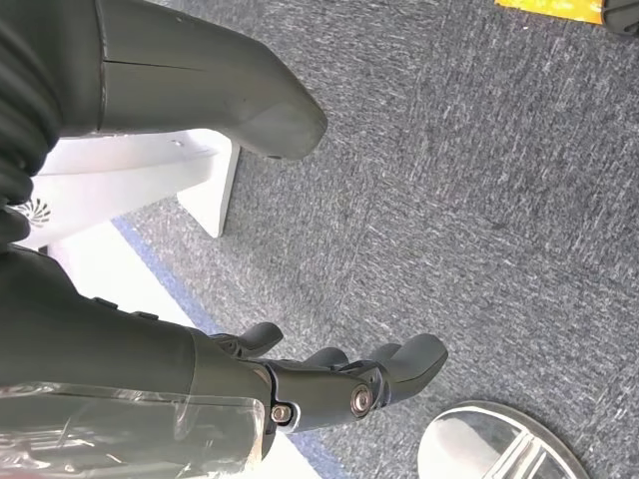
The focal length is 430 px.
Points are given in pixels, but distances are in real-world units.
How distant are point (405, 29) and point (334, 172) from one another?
308 mm

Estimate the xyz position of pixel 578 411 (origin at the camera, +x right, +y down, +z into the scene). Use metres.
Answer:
(0.393, 0.261, 0.637)

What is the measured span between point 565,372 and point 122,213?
39.63 inches

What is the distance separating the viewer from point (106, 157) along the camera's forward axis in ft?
3.39

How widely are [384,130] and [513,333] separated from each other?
1.414 ft

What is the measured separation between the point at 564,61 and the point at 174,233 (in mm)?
1273

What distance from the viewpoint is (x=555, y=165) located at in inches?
24.35

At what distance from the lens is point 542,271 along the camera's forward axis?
65.1 centimetres

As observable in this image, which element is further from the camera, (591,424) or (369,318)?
(369,318)

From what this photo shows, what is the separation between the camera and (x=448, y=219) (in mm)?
753

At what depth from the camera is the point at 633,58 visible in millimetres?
538

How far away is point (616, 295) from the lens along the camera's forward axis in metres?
0.58

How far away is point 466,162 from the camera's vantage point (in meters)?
0.71

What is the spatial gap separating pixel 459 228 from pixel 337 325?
0.39 meters

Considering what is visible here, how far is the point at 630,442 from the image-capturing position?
0.59m

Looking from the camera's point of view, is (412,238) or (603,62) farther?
(412,238)

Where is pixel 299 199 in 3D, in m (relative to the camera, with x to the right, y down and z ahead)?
(-0.048, -0.096, 1.026)

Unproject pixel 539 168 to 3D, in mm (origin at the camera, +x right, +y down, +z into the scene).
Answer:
(328, -107, 635)

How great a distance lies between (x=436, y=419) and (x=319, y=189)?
53.0 centimetres

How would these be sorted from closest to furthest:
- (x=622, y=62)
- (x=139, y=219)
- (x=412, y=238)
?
(x=622, y=62)
(x=412, y=238)
(x=139, y=219)

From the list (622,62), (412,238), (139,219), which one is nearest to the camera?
(622,62)

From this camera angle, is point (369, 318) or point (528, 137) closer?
point (528, 137)

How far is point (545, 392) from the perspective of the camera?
66.9 cm
